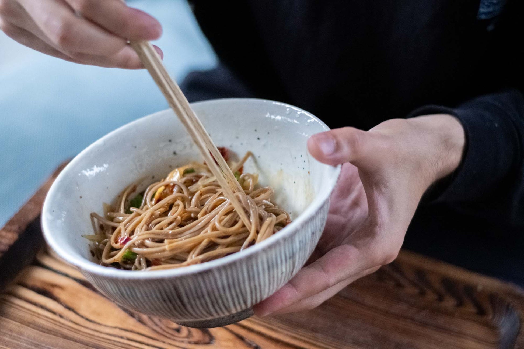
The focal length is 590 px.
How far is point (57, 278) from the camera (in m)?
0.413
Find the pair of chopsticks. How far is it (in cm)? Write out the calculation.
Location: (192, 124)
Opposite edges: (140, 42), (250, 226)
Apparent span = sqrt((250 - 140)^2 + (226 - 42)^2) = 214 px
Real span ≈ 11.8 cm
Distance from the camera = focal length * real span / apparent span = 590 * 11.8 / 214 = 32.5 cm
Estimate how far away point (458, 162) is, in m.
0.416
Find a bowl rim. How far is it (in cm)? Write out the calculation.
Location: (194, 268)
Opposite edges: (45, 238), (336, 177)
Apparent span = sqrt((336 - 45)^2 + (238 - 177)^2) = 297 px
Real span ≈ 14.4 cm
Distance from the camera = focal length * real span / apparent span = 590 * 14.4 / 297 = 28.6 cm
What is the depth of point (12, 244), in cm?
41.9
